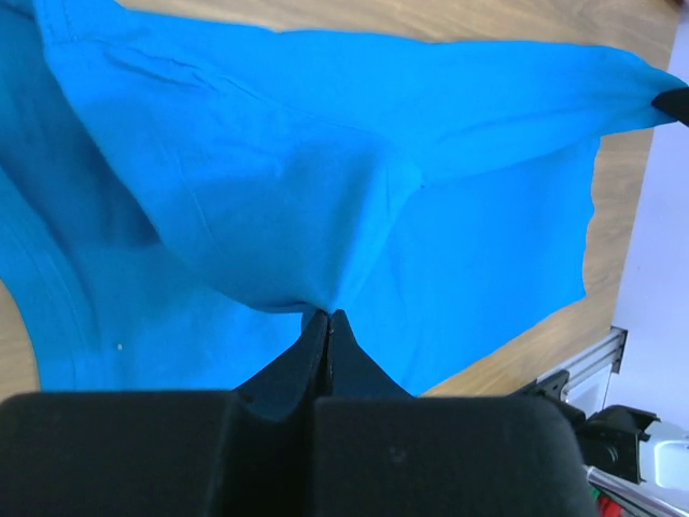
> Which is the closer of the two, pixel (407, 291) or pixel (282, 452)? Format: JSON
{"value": "pixel (282, 452)"}
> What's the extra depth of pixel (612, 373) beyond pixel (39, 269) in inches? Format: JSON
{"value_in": 25.2}
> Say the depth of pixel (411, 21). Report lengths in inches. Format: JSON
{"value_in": 12.2}
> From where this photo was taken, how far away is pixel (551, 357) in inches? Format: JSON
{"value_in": 25.2}
